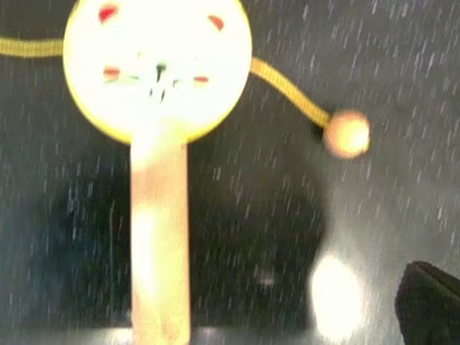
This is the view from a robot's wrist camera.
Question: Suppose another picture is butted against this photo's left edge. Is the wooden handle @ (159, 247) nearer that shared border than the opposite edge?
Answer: yes

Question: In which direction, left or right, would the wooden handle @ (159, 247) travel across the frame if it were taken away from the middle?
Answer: left

